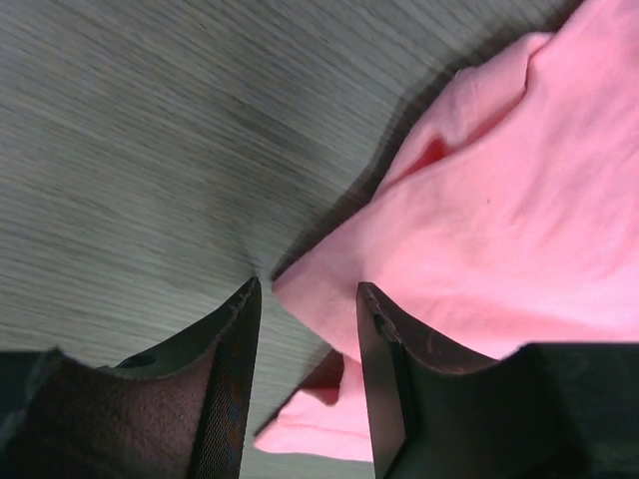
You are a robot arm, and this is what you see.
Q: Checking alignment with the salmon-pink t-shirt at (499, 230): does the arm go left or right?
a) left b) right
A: b
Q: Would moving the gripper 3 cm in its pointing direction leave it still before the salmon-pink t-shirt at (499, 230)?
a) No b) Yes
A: a
